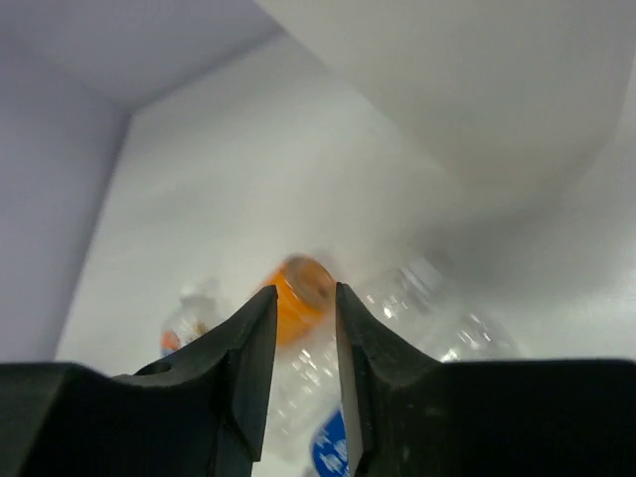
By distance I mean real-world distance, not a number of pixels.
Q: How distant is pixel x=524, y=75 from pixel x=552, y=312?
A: 17.2 centimeters
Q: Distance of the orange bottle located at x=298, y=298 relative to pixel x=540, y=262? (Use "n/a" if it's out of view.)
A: 19.3 centimeters
